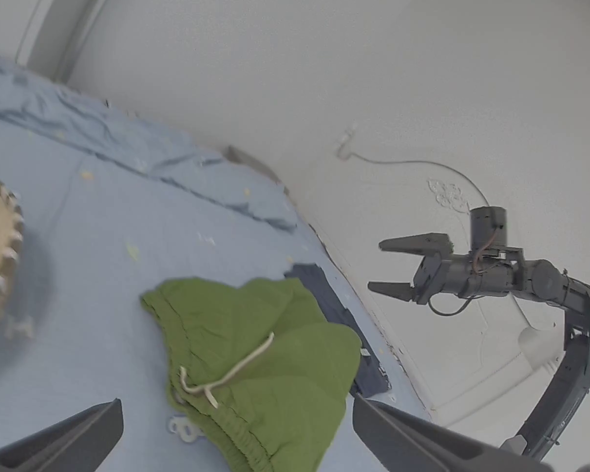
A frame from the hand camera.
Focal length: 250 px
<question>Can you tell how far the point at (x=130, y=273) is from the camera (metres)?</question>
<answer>Looks like 0.328 metres.</answer>
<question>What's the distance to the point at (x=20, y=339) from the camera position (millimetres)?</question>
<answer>I'd say 143 millimetres.</answer>
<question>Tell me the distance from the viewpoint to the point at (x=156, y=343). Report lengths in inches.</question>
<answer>That's 10.7 inches.</answer>
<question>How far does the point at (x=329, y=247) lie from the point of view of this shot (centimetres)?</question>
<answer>It's about 129.2 centimetres away.</answer>
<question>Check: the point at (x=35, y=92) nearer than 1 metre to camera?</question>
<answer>yes</answer>
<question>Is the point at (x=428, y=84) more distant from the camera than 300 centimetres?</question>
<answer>no</answer>
